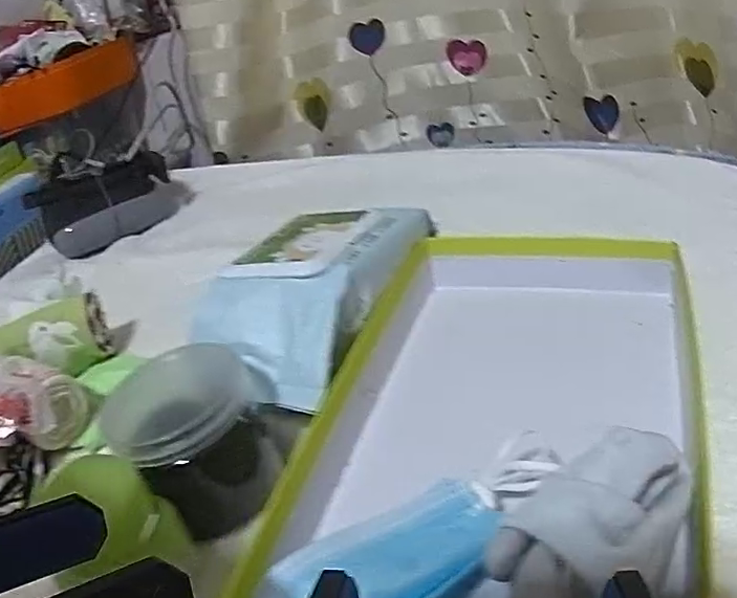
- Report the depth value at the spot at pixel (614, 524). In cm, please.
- 16.7 cm, roughly.
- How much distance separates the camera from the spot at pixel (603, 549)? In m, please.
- Its depth is about 0.161 m.
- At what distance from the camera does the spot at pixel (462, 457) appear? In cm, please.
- Somewhere near 27.0 cm.
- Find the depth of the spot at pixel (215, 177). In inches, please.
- I'd estimate 28.8 in.
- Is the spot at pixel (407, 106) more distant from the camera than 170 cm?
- no
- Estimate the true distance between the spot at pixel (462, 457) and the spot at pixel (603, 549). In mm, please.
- roughly 112 mm
